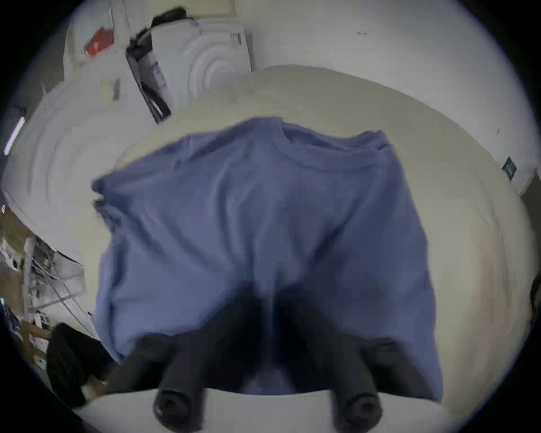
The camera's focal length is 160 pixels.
Is point column 175, row 190 at less than 10 inches from the camera?
yes
what is distance between point column 339, row 135 and point column 348, row 214
[inches] Round it. Say it as you would aloud.
five inches
Pick the nearer of point column 402, row 165 and point column 172, row 169.
point column 402, row 165
From the camera's point of view, is point column 396, row 134 or point column 348, row 214 farther away?
point column 396, row 134
please estimate depth for point column 339, row 135
[inches] Round it. Say it as you would aloud.
seven inches
How far into the scene is point column 155, row 166, counting from the camera, in inches? Round it. Say it as you would aloud.
eight inches
